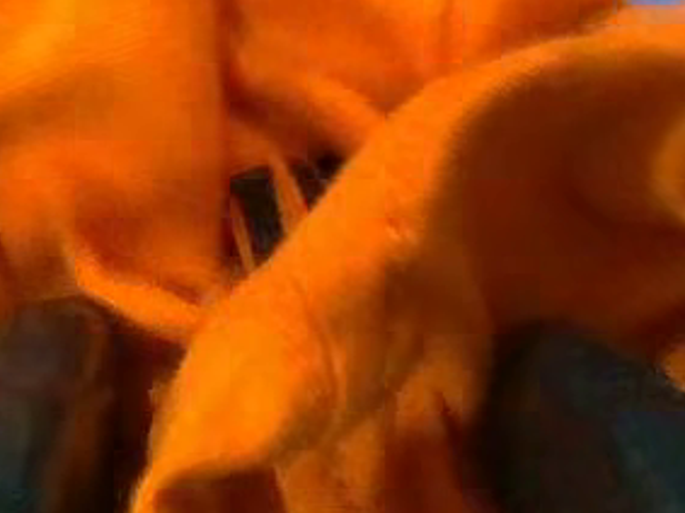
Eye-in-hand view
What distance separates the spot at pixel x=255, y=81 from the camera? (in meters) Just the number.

0.103

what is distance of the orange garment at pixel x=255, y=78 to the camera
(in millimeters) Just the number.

103

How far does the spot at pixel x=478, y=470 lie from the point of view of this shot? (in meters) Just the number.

0.094

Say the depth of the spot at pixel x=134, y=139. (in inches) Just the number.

3.8

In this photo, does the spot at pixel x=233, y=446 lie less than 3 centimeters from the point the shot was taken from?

no

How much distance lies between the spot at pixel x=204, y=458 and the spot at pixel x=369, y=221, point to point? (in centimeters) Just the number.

2.3

